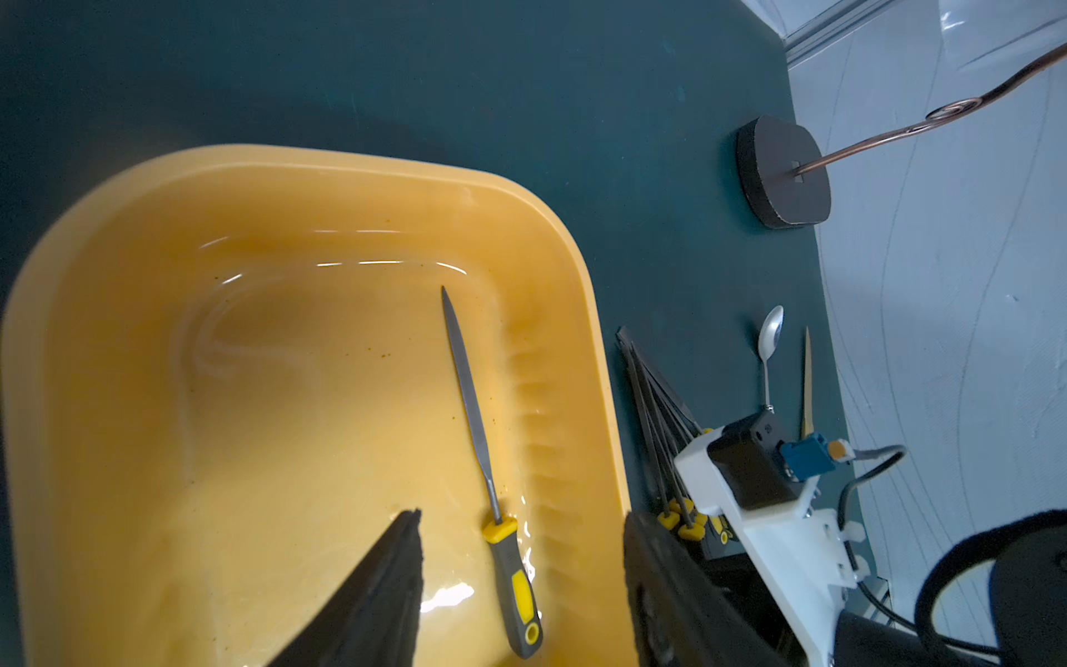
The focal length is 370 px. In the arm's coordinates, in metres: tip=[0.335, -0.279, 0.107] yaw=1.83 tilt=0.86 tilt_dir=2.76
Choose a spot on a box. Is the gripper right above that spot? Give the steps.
Box: at (345, 168)
Where the gripper would land: (412, 475)
Error right in the image ≈ -0.045 m
Error up in the image ≈ 0.098 m
Image right, in the arm's axes = (cos(yaw), sin(yaw)) = (cos(1.83), sin(1.83)) = (-0.256, 0.967)
Image up, in the arm's axes = (-sin(yaw), cos(yaw)) = (-0.967, -0.256)
Move = error right × image right + error up × image up = -0.045 × (-0.256, 0.967) + 0.098 × (-0.967, -0.256) = (-0.083, -0.069) m
New position = tip + move = (0.335, -0.279) + (-0.083, -0.069) = (0.252, -0.348) m
Distance to move = √((-0.083)² + (-0.069)²) = 0.108 m
Lined up (within 0.02 m)? 0.108 ≥ 0.02, so no
